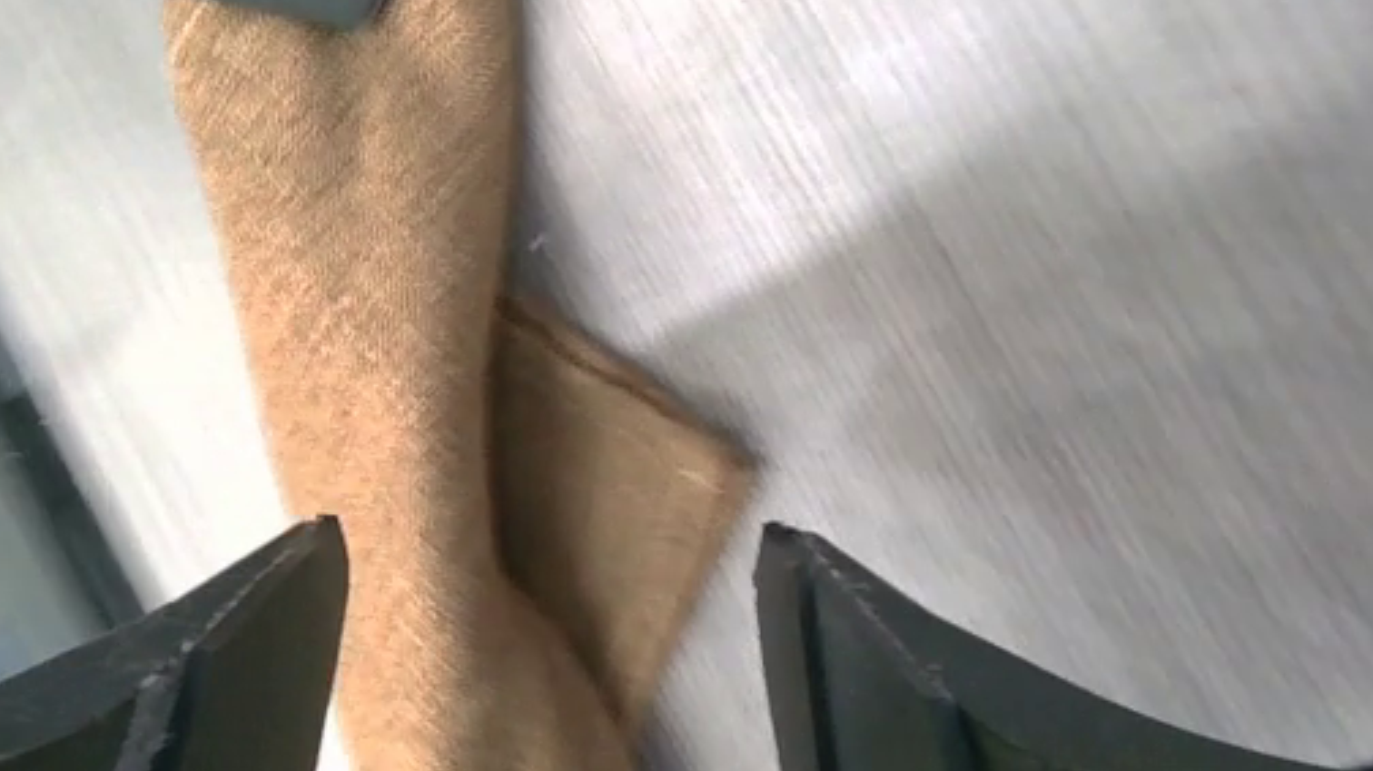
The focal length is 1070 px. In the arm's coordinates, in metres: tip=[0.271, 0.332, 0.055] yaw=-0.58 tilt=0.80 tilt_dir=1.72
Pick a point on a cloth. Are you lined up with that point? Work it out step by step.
Cloth: pixel (358, 153)
Going straight down, the gripper lands at: (690, 472)
Gap right in the image ≈ -0.050 m
Gap up in the image ≈ 0.052 m
Image right, in the arm's axes = (cos(yaw), sin(yaw)) = (cos(-0.58), sin(-0.58)) = (0.836, -0.548)
Image up, in the arm's axes = (-sin(yaw), cos(yaw)) = (0.548, 0.836)
Move = gap right * image right + gap up * image up = -0.050 * (0.836, -0.548) + 0.052 * (0.548, 0.836) = (-0.013, 0.071) m
Target = tip + move = (0.271, 0.332) + (-0.013, 0.071) = (0.258, 0.403) m
Length of the move = sqrt((-0.013)^2 + 0.071^2) = 0.072 m
Lined up (within 0.02 m)? 0.072 >= 0.02, so no
